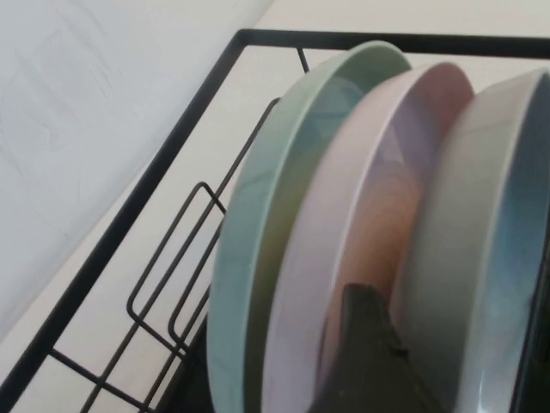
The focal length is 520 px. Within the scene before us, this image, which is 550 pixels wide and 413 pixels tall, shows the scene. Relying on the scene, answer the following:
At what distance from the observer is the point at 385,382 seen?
2.90 inches

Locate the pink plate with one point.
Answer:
(344, 232)

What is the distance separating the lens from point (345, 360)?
81 millimetres

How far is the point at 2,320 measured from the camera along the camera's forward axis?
471 mm

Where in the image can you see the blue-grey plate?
(481, 241)

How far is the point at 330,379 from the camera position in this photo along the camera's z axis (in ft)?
0.247

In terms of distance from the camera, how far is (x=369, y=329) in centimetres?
9.1

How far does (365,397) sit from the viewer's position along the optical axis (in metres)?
0.069
